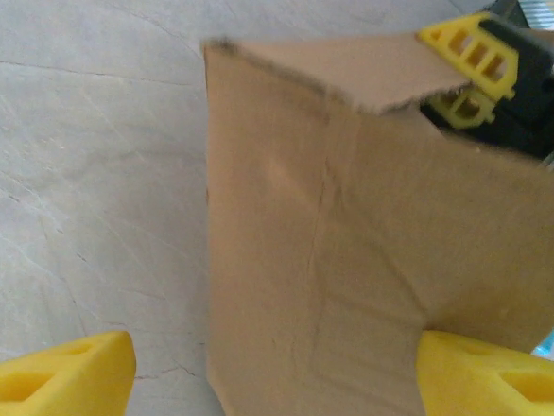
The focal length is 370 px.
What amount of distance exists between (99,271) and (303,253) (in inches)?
4.80

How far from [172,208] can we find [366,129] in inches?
5.93

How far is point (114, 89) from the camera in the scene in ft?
0.665

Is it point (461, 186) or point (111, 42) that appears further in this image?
point (111, 42)

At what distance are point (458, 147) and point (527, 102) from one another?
11.8cm

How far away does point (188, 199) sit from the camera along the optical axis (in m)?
0.216

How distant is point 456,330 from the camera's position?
8.8 centimetres

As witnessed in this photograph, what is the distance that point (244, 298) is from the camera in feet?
0.452

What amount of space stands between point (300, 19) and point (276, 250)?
0.849ft

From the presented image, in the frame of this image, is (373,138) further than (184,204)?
No

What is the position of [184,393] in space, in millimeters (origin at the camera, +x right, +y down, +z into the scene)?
(-48, 98, 193)

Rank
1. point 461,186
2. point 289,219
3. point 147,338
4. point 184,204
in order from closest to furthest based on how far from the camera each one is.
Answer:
point 461,186 < point 289,219 < point 147,338 < point 184,204

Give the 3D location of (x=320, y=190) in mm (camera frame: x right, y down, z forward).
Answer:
(11, -4, 95)

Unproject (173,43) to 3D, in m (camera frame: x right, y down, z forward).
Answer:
(-0.065, -0.103, 0.231)

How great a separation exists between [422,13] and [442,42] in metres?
0.318

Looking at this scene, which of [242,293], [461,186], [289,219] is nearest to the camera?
[461,186]

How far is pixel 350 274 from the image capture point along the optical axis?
0.097 metres

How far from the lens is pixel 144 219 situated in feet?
0.650

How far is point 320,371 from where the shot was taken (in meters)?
0.116

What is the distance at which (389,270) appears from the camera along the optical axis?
90mm

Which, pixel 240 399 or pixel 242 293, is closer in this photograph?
pixel 242 293

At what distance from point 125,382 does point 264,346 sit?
58 millimetres

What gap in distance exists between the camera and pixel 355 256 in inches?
3.69
